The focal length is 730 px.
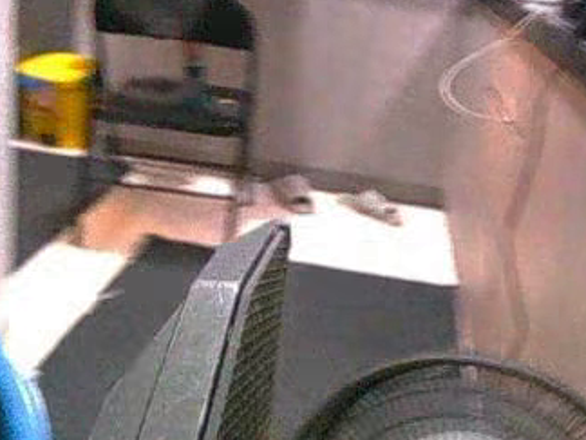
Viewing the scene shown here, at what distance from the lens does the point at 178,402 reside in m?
0.076

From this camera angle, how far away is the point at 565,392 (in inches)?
23.02

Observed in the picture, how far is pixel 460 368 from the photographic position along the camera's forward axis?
0.609 meters

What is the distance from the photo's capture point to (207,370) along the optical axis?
0.079 meters

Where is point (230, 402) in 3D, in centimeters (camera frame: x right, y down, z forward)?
(-0.6, 1.9, 7.9)

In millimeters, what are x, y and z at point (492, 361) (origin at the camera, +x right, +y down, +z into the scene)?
(165, 116, 597)

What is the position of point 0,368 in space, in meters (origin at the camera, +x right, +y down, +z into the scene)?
(-0.135, 0.068, 0.371)

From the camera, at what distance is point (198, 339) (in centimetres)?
8.2

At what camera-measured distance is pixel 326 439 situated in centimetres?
63.1

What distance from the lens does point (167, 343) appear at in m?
0.082

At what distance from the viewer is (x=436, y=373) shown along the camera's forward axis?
0.614m

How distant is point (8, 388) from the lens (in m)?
0.362
